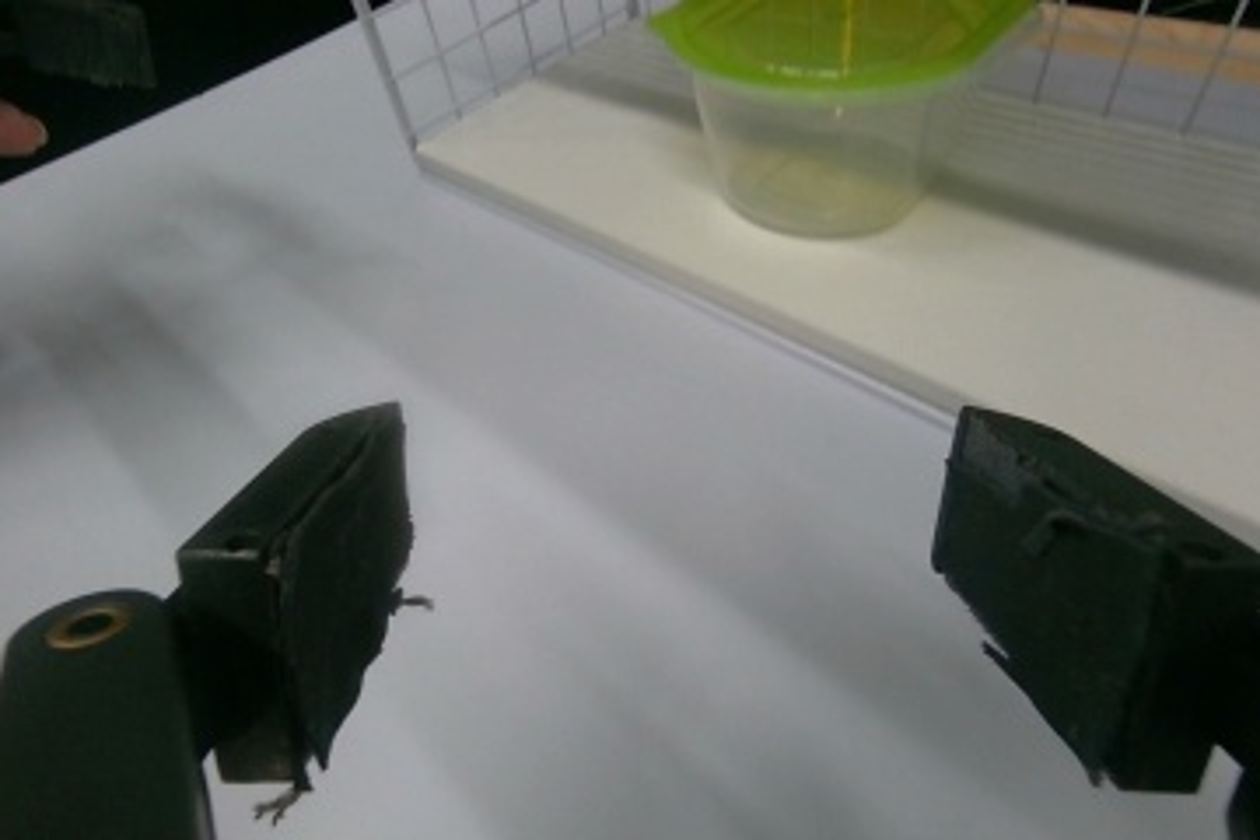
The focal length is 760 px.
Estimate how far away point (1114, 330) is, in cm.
21.2
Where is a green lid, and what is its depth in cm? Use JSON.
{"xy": [803, 43], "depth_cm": 22.8}
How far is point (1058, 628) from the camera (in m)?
0.075
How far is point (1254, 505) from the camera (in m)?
0.172
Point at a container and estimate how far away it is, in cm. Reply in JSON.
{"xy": [831, 78], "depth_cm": 20.7}
